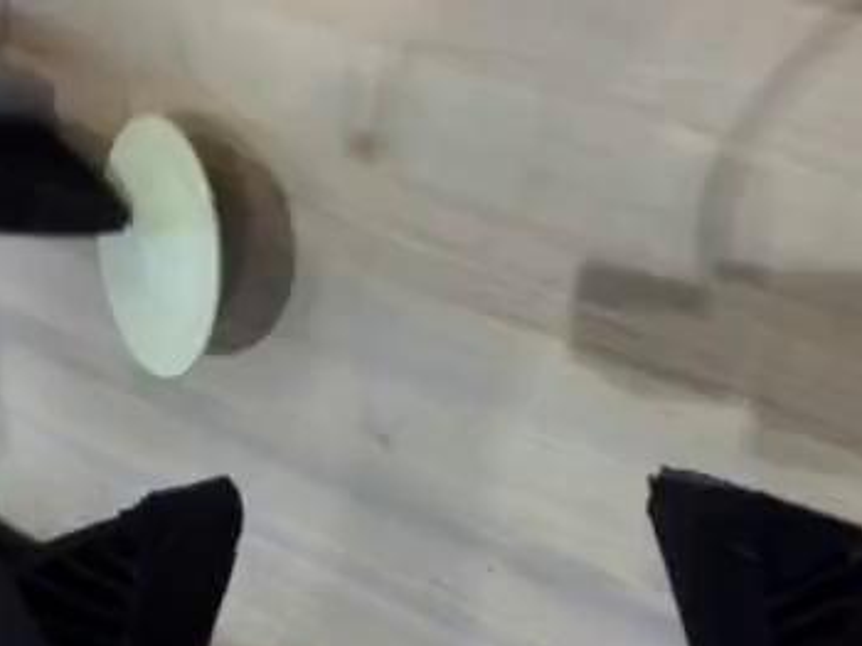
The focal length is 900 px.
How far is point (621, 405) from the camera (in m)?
0.36
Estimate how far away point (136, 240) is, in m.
0.43
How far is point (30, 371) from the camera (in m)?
0.51
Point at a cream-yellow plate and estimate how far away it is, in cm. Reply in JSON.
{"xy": [163, 255], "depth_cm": 41.5}
